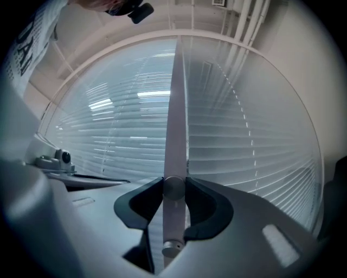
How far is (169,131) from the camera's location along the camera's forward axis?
0.120m

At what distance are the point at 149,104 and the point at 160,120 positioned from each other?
0.062 m

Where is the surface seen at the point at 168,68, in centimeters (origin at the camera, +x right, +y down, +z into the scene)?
(-2.2, -27.0, 26.5)

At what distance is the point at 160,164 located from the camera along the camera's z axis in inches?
5.99

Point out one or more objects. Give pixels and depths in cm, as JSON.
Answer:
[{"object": "wand", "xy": [174, 120], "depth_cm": 12.2}]

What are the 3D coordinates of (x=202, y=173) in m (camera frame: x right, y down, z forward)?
(0.052, 0.066, 0.139)

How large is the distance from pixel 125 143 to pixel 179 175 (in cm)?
14.2

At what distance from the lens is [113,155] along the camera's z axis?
0.537 feet

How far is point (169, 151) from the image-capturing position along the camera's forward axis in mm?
115

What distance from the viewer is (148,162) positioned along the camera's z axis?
0.155 metres

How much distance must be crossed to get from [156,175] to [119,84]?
34.7cm

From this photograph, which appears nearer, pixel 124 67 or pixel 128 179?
pixel 128 179

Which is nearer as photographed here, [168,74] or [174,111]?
[174,111]

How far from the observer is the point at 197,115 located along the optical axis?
18.1 centimetres

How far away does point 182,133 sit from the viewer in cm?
12.0

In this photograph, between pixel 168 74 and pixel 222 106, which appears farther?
pixel 168 74

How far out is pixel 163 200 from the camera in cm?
9.7

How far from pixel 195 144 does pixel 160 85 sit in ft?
0.675
